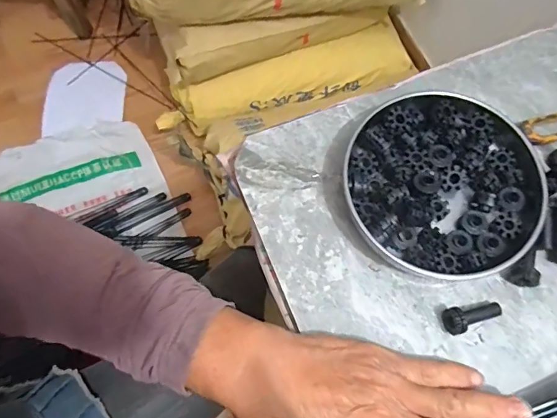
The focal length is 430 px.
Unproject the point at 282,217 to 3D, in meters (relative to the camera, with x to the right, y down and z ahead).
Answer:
(0.003, 0.007, 0.316)

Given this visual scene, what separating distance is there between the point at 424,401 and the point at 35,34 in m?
1.68

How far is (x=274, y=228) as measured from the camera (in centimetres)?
31.5

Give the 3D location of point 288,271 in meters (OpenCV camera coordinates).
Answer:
(0.008, 0.045, 0.302)

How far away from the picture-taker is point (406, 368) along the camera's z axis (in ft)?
0.83

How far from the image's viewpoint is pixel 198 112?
123.6 centimetres

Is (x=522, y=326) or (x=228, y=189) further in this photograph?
(x=228, y=189)

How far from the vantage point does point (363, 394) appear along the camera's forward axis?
237mm

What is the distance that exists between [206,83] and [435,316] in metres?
0.99

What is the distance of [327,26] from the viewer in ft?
3.56

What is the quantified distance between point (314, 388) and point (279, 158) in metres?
0.17

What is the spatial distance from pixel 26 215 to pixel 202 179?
3.024 feet

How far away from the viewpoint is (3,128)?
1.34m

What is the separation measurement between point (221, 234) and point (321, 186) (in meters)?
0.72

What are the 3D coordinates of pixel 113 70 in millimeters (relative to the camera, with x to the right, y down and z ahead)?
(-527, -440, 1416)

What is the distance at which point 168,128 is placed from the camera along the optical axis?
1.20 m

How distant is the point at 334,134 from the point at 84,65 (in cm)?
131.6

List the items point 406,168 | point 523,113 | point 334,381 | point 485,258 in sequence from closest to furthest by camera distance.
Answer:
1. point 334,381
2. point 485,258
3. point 406,168
4. point 523,113

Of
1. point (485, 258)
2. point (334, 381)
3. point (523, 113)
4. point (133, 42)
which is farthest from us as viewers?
point (133, 42)

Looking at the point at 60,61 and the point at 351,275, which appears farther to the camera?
the point at 60,61

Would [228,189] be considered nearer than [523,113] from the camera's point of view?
No

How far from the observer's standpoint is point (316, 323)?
0.29 metres

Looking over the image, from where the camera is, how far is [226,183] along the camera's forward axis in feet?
3.29
